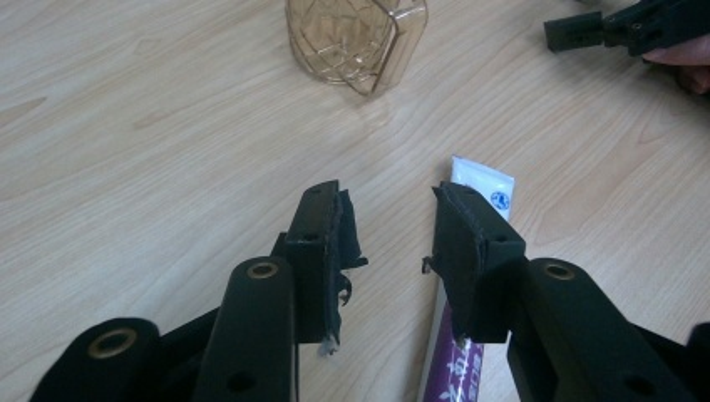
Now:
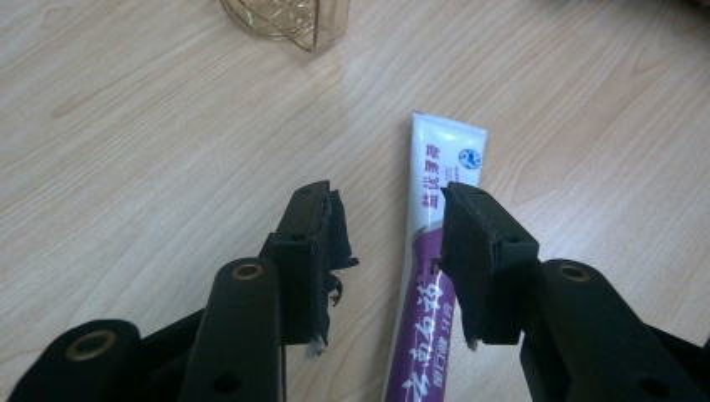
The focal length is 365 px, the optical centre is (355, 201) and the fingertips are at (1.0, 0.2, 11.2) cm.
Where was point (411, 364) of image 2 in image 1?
[448, 377]
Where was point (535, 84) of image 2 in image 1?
[555, 143]
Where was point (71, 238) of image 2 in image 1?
[136, 236]
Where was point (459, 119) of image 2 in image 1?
[490, 166]
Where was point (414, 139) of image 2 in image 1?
[453, 178]
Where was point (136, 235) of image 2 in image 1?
[196, 239]
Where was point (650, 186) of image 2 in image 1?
[656, 241]
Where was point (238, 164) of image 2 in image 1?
[294, 186]
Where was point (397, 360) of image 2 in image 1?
[434, 374]
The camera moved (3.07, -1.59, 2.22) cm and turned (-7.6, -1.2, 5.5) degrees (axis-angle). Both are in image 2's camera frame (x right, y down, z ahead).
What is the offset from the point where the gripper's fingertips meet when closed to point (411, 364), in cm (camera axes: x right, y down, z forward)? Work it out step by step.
Same point in image 1: (448, 377)
Lens distortion: small
Without the rotation = (448, 377) rotated by (7.6, 1.2, -5.5) degrees = (465, 312)
Parallax in x = 465 - 411 = 54 px
Pixels from centre = 465 - 355 = 110 px
Depth = (focal length * move right - pixels from centre * move ahead) / parallax = (365 * 3.07 - 110 * 2.22) / 54 = (1120.55 - 244.2) / 54 = 876.35 / 54 = 16.2 cm
Right of the camera = (x - centre x) * depth / focal length = (411 - 355) * 16.2 / 365 = 2.5 cm
Down from the camera = (y - centre y) * depth / focal length = (364 - 201) * 16.2 / 365 = 7.2 cm
From the fingertips = (right, down, depth) - fingertips = (2.5, 7.2, 16.2) - (1.0, 0.2, 11.2) = (1.5, 7.0, 5.0) cm
Is that point where the fingertips would close? no
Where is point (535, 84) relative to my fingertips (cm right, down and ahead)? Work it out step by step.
Same point in image 1: (555, 143)
Lens distortion: small
Without the rotation = (555, 143) rotated by (7.6, 1.2, -5.5) degrees = (563, 71)
Parallax in x = 563 - 535 = 28 px
Pixels from centre = 563 - 355 = 208 px
Depth = (focal length * move right - pixels from centre * move ahead) / parallax = (365 * 3.07 - 208 * 2.22) / 28 = (1120.55 - 461.76) / 28 = 658.79 / 28 = 23.5 cm
Right of the camera = (x - centre x) * depth / focal length = (535 - 355) * 23.5 / 365 = 11.6 cm
Down from the camera = (y - centre y) * depth / focal length = (84 - 201) * 23.5 / 365 = -7.5 cm
From the fingertips = (right, down, depth) - fingertips = (11.6, -7.5, 23.5) - (1.0, 0.2, 11.2) = (10.6, -7.7, 12.3) cm
Is that point where the fingertips would close? no
